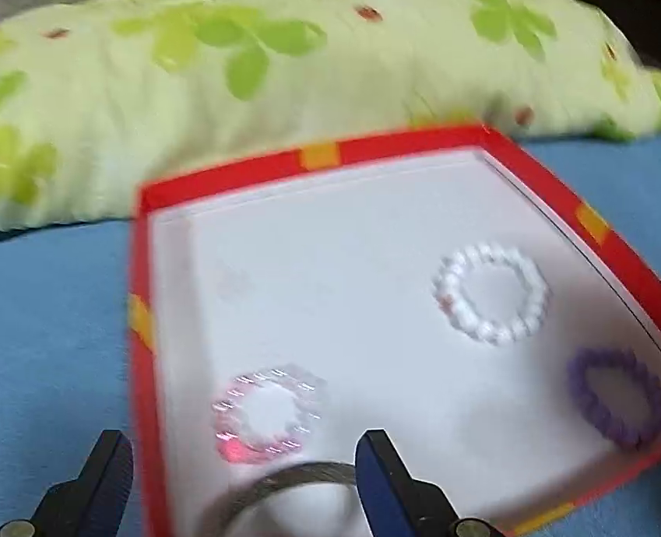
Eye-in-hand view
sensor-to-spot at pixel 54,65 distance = 0.286 metres
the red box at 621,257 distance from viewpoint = 0.246 metres
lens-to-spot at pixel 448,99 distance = 0.340 metres
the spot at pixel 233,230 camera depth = 0.296 metres
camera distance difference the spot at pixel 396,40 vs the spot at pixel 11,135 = 0.054 metres
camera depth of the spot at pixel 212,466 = 0.176 metres
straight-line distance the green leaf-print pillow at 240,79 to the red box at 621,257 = 0.267 metres
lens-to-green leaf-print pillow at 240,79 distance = 0.308 metres
